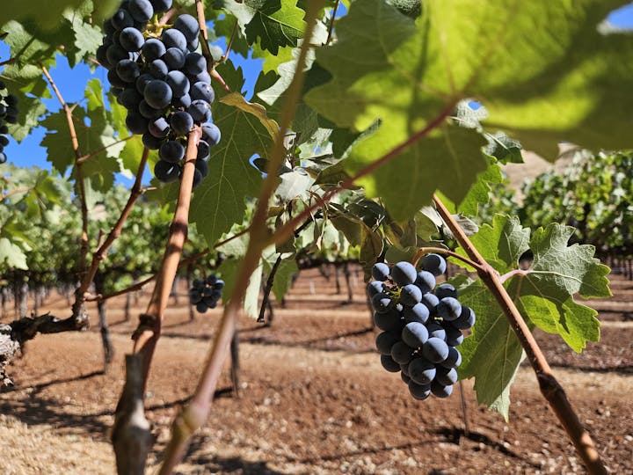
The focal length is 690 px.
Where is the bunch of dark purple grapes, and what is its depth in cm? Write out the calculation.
Location: (418, 325)
Edges: (404, 261), (438, 397)
Size in pixels = sqrt((438 - 404)**2 + (397 - 261)**2) = 140 px
Real size ~ 10.5 cm
Distance = focal length * real size / size in pixels = 690 * 10.5 / 140 = 51.8 cm
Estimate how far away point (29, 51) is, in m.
0.704
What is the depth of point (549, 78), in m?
0.326
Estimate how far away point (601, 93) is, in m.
0.318
